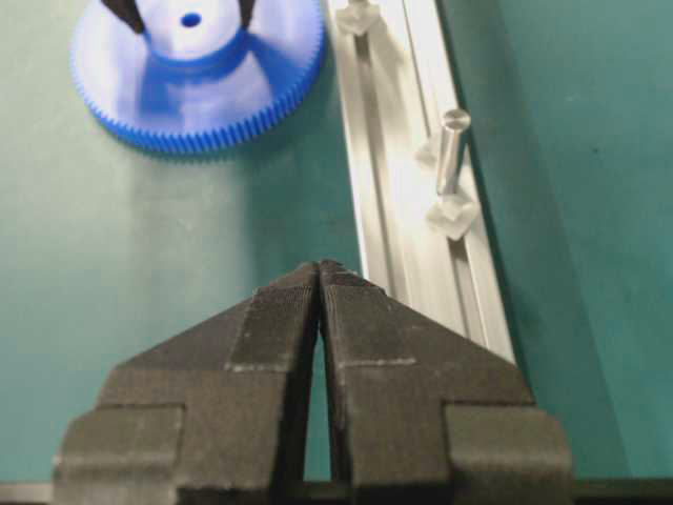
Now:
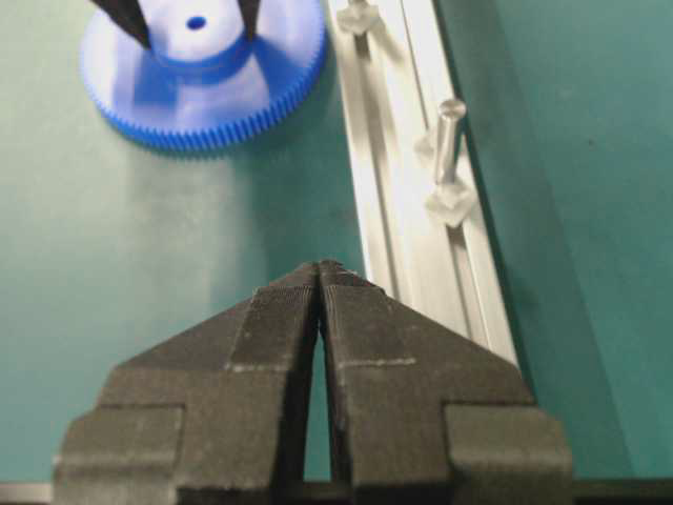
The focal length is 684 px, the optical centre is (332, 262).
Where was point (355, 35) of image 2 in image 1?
[356, 35]
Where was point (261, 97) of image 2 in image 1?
[258, 98]
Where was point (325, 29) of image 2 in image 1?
[324, 29]
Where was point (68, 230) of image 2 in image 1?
[58, 235]
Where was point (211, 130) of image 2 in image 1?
[206, 133]
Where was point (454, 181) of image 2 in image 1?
[456, 192]
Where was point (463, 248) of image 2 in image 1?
[464, 262]
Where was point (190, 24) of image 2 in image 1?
[184, 22]
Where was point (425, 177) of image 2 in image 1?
[426, 187]
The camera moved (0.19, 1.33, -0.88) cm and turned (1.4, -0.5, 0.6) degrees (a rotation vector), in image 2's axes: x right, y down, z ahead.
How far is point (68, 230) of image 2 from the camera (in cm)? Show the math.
In image 1: (58, 235)
Lens distortion: small
Without the rotation = (58, 235) rotated by (-1.4, 0.5, -0.6) degrees = (65, 255)
Shift in y = 255 - 230 = 25 px
Pixels from centre = 255 - 262 = -7 px
Depth = (focal length * move down - pixels from centre * move ahead) / shift = (684 * 1.33 - (-7) * (-0.88)) / 25 = (909.72 - 6.16) / 25 = 903.56 / 25 = 36.1 cm
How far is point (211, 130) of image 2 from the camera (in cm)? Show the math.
In image 1: (206, 133)
Lens distortion: small
Without the rotation = (206, 133) rotated by (-1.4, 0.5, -0.6) degrees = (211, 152)
Shift in y = 152 - 130 = 22 px
Pixels from centre = 152 - 262 = -110 px
Depth = (focal length * move down - pixels from centre * move ahead) / shift = (684 * 1.33 - (-110) * (-0.88)) / 22 = (909.72 - 96.8) / 22 = 812.92 / 22 = 37.0 cm
